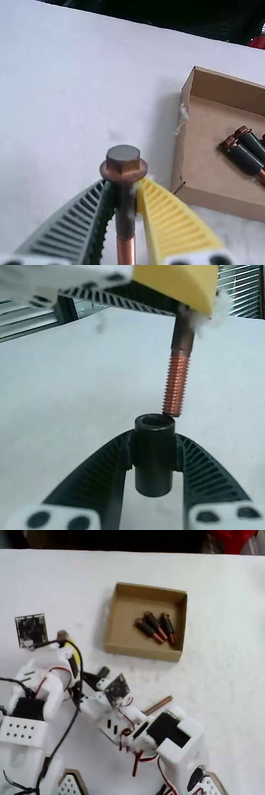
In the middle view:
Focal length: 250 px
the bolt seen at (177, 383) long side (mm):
45
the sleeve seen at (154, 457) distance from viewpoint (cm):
11.4
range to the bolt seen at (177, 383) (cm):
11.7
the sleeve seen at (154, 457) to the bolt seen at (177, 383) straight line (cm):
3.6
